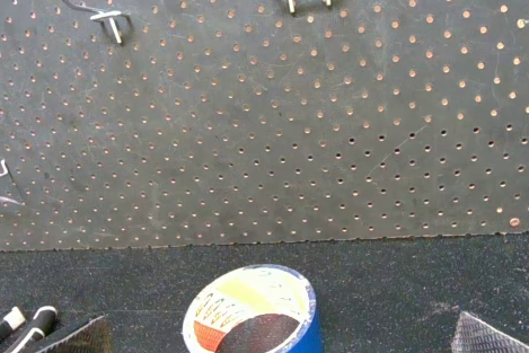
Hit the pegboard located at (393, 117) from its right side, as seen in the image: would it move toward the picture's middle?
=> Yes.
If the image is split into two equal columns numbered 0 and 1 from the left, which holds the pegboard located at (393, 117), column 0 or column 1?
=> Column 1.
